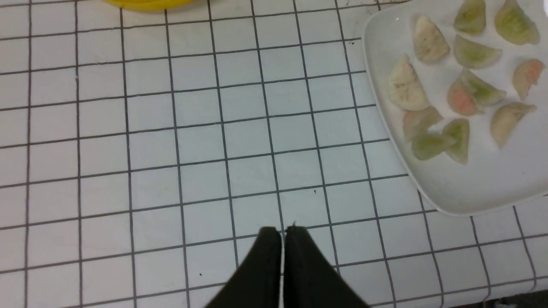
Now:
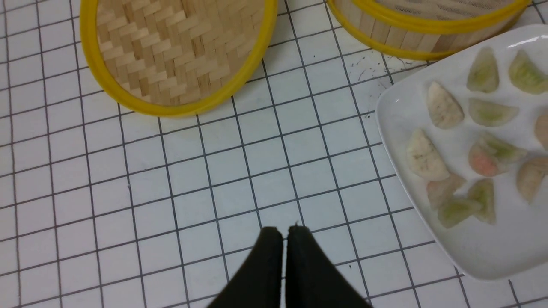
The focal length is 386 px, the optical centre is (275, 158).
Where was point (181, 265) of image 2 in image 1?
[128, 171]
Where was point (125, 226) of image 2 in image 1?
[66, 122]
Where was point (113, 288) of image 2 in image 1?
[43, 188]
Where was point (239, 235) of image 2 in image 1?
[199, 147]
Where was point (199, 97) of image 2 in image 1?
out of view
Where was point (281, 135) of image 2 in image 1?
[258, 49]
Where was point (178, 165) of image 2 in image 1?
[137, 63]
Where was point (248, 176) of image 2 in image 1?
[216, 86]
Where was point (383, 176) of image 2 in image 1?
[360, 105]
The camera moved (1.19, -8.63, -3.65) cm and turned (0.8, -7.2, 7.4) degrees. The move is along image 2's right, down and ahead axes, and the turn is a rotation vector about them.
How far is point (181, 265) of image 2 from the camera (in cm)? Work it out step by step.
Same point in image 1: (128, 171)
Lens distortion: small
With the camera's turn undone = (128, 171) rotated by (-0.8, 7.2, -7.4) degrees = (184, 191)
Shift in y = 191 - 265 = -74 px
Pixels from centre = 191 - 158 = 33 px
Depth = (focal length * move down - pixels from centre * move ahead) / shift = (386 * (-8.63) - 33 * (-3.65)) / (-74) = (-3331.18 - (-120.45)) / (-74) = -3210.73 / (-74) = 43.4 cm
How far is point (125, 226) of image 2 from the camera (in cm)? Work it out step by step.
Same point in image 1: (66, 122)
Lens distortion: small
With the camera's turn undone = (66, 122) rotated by (-0.8, 7.2, -7.4) degrees = (123, 152)
Shift in y = 152 - 226 = -74 px
Pixels from centre = 152 - 158 = -6 px
Depth = (focal length * move down - pixels from centre * move ahead) / shift = (386 * (-8.63) - (-6) * (-3.65)) / (-74) = (-3331.18 - 21.9) / (-74) = -3353.08 / (-74) = 45.3 cm
